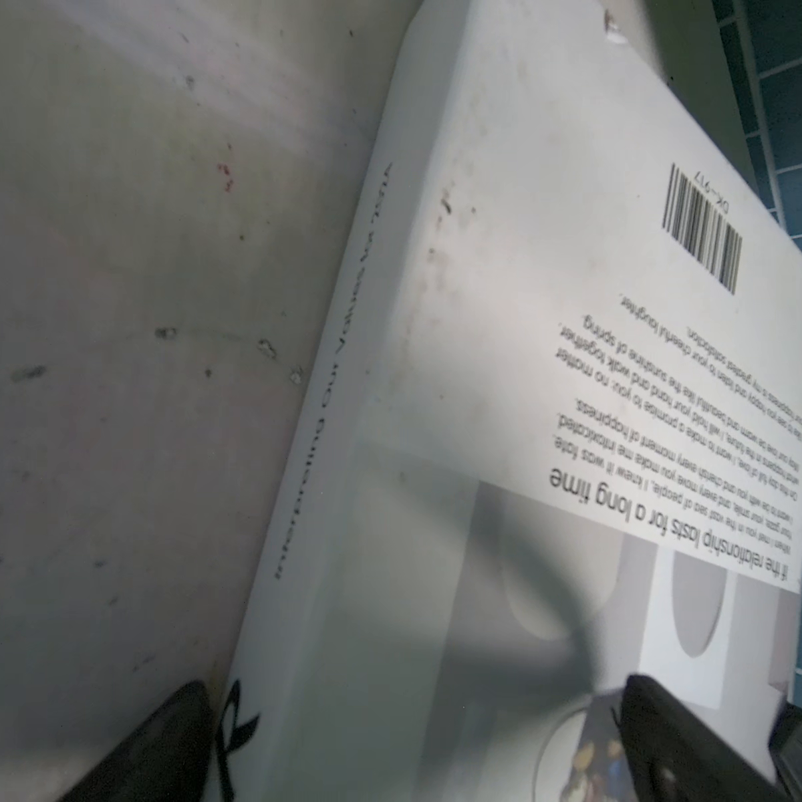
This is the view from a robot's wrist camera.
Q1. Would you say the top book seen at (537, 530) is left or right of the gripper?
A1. The top book seen at (537, 530)? right.

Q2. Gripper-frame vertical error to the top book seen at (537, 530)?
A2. Move 29 millimetres up.

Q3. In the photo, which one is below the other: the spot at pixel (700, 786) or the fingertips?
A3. In the photo, the spot at pixel (700, 786) is below the fingertips.

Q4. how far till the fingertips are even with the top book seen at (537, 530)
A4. It's 15 millimetres.

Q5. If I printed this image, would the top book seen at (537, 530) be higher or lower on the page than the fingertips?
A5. In the image, the top book seen at (537, 530) appears higher than the fingertips.

